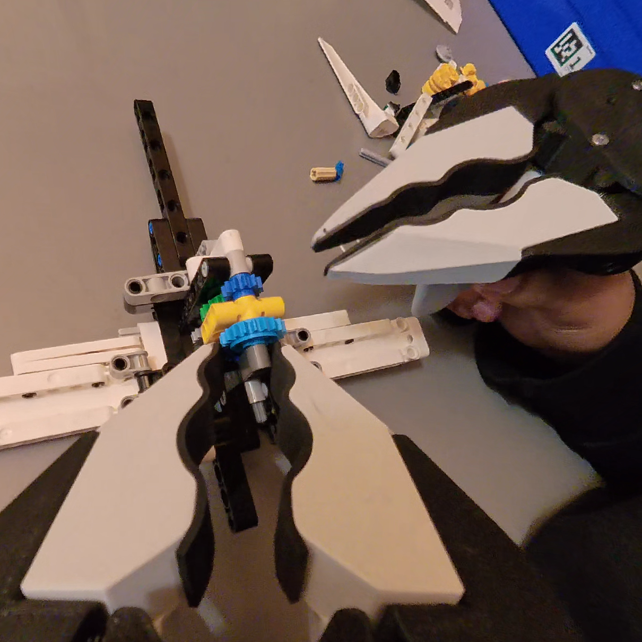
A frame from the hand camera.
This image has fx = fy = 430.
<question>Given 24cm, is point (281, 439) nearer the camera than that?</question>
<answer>yep</answer>
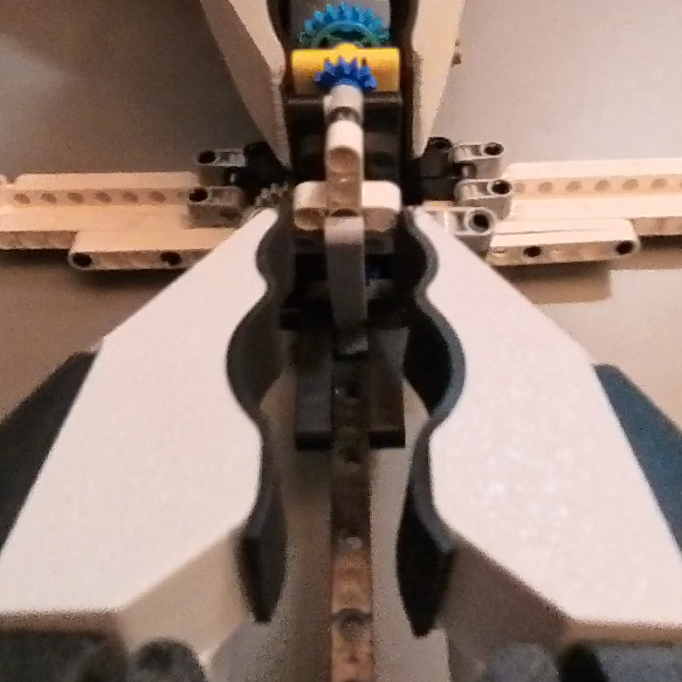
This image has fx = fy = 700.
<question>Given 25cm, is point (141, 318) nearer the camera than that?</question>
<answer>yep</answer>
